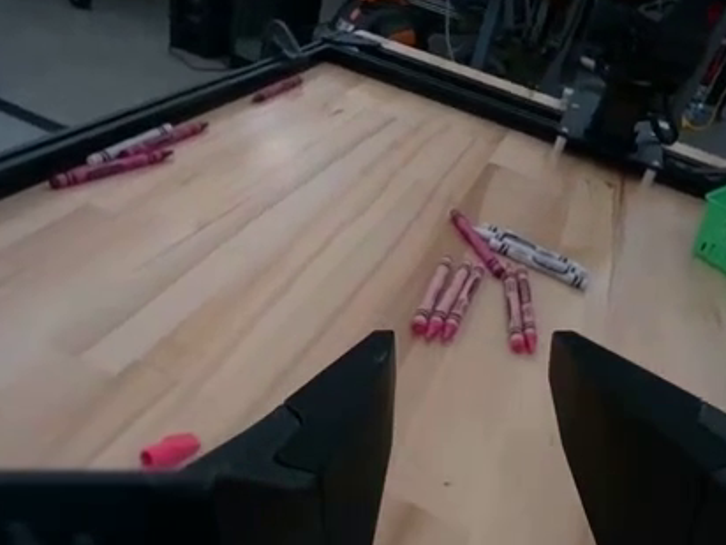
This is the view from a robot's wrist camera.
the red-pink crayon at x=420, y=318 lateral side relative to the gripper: Left
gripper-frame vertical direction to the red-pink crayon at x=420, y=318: Down
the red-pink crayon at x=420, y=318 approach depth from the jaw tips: 223 mm
